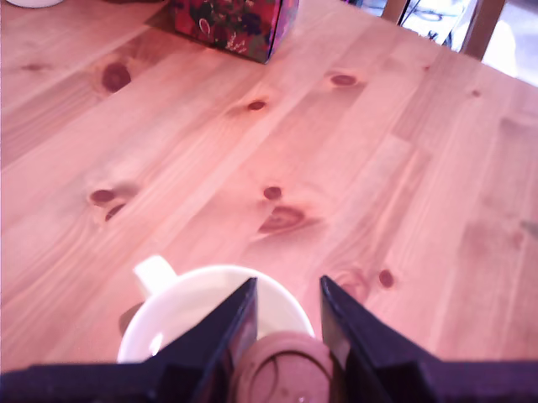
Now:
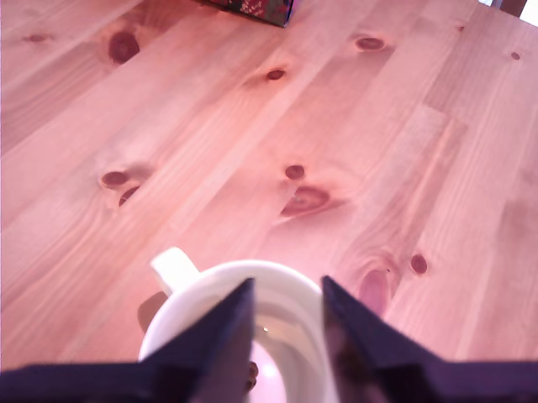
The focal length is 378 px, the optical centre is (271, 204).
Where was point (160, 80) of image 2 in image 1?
[149, 107]
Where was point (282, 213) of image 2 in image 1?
[260, 230]
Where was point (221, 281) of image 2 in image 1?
[198, 283]
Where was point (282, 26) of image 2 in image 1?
[264, 63]
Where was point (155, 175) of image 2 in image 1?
[141, 194]
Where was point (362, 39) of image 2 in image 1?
[336, 76]
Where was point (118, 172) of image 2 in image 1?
[106, 190]
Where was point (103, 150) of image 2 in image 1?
[92, 170]
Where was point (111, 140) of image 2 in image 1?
[100, 161]
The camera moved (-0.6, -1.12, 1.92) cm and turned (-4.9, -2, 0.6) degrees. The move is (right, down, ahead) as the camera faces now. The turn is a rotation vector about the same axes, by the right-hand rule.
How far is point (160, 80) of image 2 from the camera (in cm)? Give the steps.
In image 1: (149, 107)
Lens distortion: small
Without the rotation = (149, 107) rotated by (4.9, 2, -0.6) degrees = (159, 74)
Shift in y = 74 - 80 = -6 px, too small to triangulate
Depth by eye ≈ 32.0 cm
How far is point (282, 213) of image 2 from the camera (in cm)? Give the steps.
In image 1: (260, 230)
Lens distortion: small
Without the rotation = (260, 230) rotated by (4.9, 2, -0.6) degrees = (273, 198)
Shift in y = 198 - 213 = -15 px
Pixels from centre = 198 - 204 = -6 px
Depth = (focal length * move down - pixels from centre * move ahead) / shift = (378 * (-1.12) - (-6) * 1.92) / (-15) = (-423.36 - (-11.52)) / (-15) = -411.84 / (-15) = 27.5 cm
